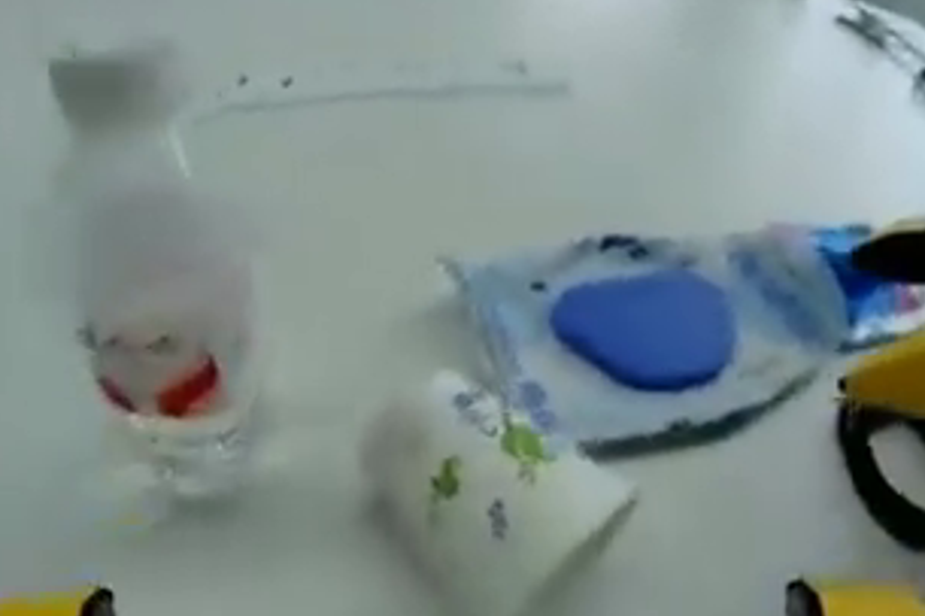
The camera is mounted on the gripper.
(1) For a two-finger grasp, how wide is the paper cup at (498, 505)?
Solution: Approximately 2.3 in
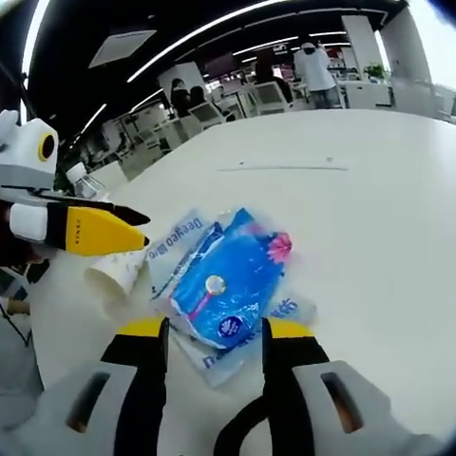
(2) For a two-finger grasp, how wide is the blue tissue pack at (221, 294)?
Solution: Approximately 3.4 in
